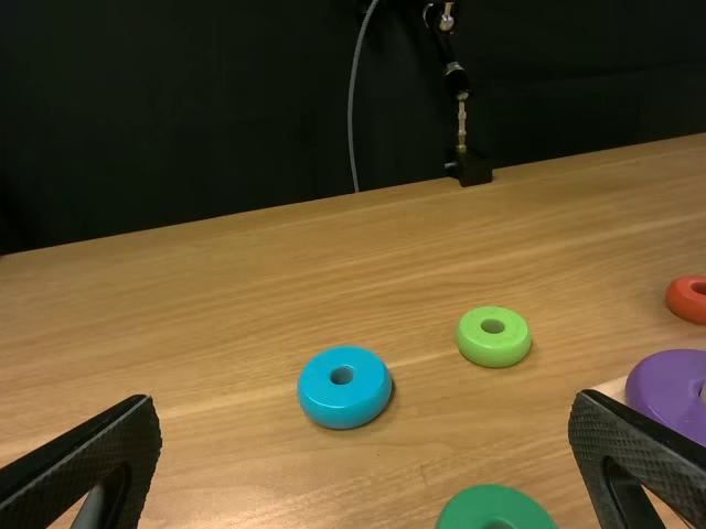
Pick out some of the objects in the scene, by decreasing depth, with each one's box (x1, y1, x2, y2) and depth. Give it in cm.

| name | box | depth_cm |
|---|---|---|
| black clamp mount | [422, 0, 492, 186] | 58.6 |
| light green ring | [456, 306, 532, 368] | 29.2 |
| blue ring | [298, 346, 392, 429] | 27.5 |
| purple ring | [625, 349, 706, 445] | 22.4 |

